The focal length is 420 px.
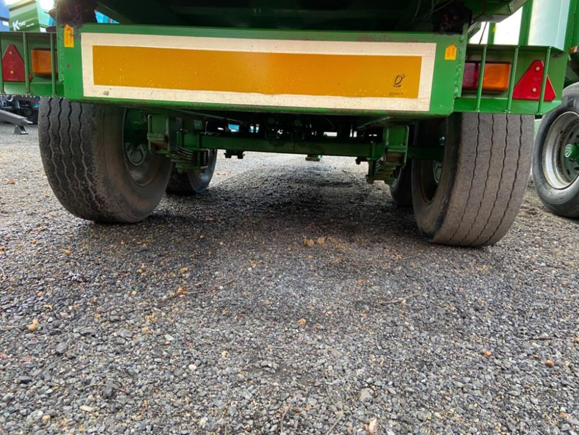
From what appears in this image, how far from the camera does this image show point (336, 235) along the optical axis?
260cm

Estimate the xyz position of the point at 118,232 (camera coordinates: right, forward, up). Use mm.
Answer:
(-977, 2389, -85)

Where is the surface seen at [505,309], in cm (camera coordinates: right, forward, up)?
(89, 172, -38)

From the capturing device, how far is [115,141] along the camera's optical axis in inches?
93.7

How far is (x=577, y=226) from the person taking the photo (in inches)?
131

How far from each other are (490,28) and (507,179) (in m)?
0.82

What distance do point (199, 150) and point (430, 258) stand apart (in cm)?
160

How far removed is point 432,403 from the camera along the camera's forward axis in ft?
3.74

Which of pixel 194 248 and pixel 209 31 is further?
pixel 194 248

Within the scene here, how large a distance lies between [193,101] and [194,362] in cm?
104

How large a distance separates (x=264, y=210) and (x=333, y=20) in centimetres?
143

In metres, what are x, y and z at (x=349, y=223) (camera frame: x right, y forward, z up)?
(0.42, 2.93, -0.04)

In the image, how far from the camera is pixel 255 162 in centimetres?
708

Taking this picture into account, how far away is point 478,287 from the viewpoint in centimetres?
192

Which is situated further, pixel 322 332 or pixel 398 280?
pixel 398 280

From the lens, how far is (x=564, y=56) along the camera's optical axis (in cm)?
180

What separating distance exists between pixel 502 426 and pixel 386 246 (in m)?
1.42

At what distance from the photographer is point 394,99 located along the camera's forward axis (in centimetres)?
171

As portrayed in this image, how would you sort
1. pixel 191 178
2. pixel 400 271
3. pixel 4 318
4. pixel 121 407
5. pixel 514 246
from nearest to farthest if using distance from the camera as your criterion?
1. pixel 121 407
2. pixel 4 318
3. pixel 400 271
4. pixel 514 246
5. pixel 191 178

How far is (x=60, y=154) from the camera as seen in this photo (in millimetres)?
2225

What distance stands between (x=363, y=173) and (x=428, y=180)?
11.1 ft

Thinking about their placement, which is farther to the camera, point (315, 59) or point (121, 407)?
point (315, 59)

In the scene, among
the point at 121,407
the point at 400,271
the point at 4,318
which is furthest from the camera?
the point at 400,271
